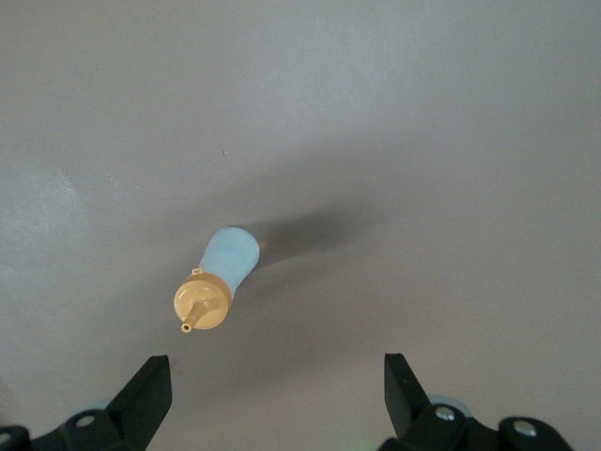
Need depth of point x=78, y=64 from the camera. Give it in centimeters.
44.2 cm

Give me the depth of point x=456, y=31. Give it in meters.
0.419 m

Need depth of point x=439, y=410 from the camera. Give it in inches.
4.2 in

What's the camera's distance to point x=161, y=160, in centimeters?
47.2 cm

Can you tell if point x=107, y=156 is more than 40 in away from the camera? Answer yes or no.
no

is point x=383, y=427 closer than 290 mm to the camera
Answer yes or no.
no

